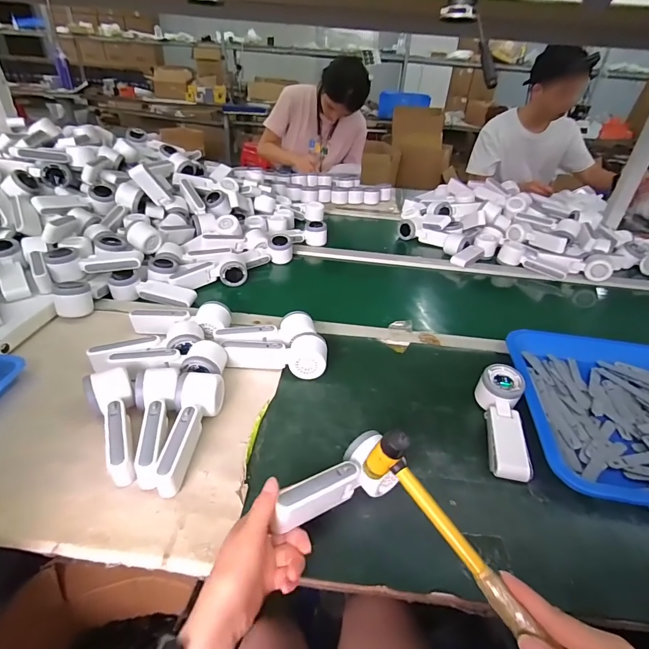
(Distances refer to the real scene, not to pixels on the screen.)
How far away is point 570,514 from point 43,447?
652 mm

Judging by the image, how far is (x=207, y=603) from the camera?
310mm

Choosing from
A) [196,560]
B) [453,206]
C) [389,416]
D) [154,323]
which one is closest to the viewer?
[196,560]

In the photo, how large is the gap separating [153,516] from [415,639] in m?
0.384

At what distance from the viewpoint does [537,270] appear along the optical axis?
39.06 inches

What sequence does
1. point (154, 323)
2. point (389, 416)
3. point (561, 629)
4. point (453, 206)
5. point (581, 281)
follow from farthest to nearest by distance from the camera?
point (453, 206)
point (581, 281)
point (154, 323)
point (389, 416)
point (561, 629)

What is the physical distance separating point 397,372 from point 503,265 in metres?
0.563

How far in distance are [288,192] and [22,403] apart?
1.040 meters

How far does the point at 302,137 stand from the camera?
5.617ft

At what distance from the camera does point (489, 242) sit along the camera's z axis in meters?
1.044

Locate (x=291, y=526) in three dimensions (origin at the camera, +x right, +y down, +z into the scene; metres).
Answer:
(-0.033, 0.200, 0.386)

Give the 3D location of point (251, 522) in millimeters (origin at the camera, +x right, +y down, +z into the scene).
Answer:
(-66, 180, 353)

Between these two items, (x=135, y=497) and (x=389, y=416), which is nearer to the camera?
(x=135, y=497)

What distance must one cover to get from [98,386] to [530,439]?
0.569 meters

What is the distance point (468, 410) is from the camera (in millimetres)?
597

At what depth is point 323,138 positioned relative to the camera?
174.2 cm

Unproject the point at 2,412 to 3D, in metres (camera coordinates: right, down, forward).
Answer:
(-0.439, 0.120, 0.531)

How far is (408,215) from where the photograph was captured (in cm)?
120.5

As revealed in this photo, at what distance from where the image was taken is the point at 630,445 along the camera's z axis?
53.9cm

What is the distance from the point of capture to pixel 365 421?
55.6cm

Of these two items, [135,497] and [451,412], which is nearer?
[135,497]

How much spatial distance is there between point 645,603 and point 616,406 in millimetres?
289
